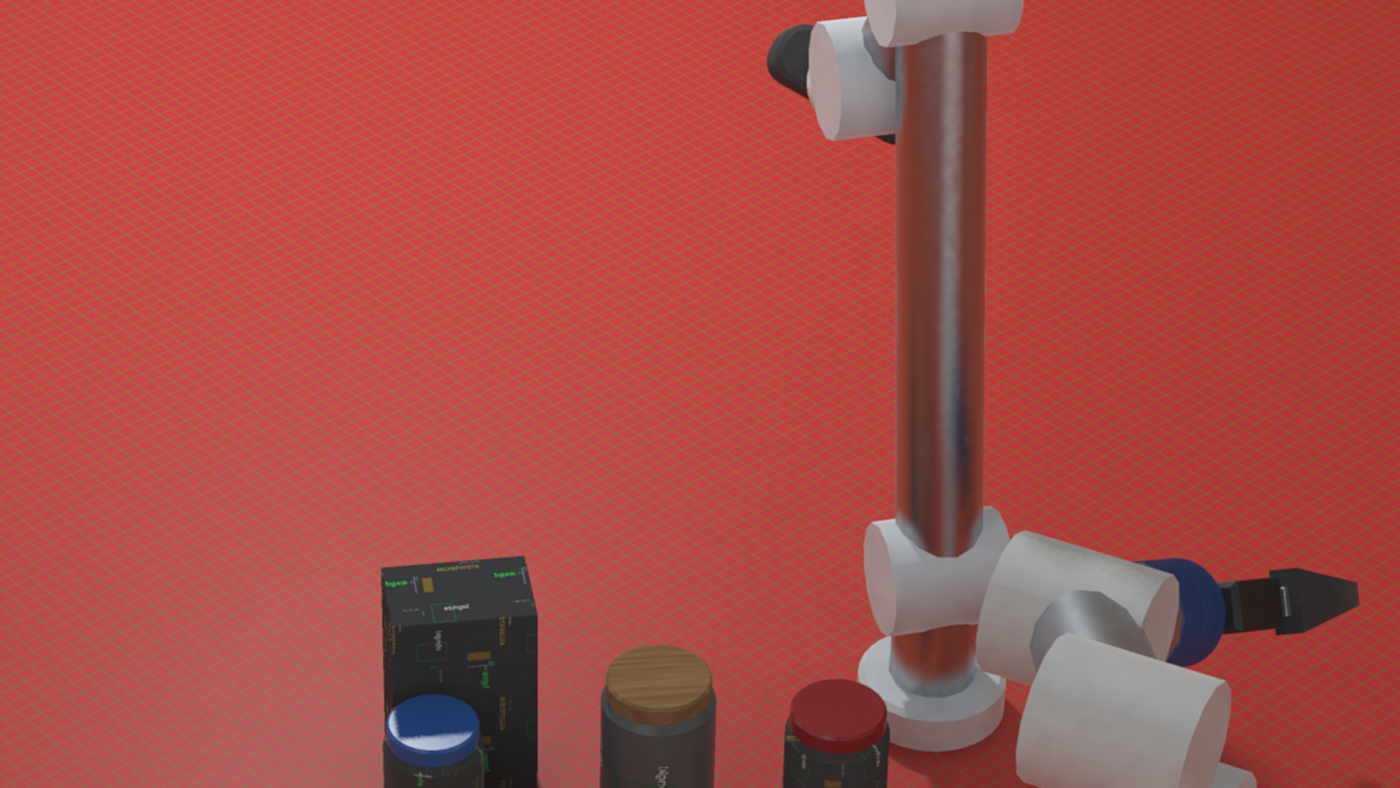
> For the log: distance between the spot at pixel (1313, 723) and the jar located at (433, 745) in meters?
0.66 m
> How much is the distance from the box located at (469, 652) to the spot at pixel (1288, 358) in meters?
0.86 m
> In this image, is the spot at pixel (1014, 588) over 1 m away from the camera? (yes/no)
yes
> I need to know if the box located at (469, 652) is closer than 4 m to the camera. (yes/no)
yes
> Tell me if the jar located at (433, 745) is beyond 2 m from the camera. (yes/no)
yes
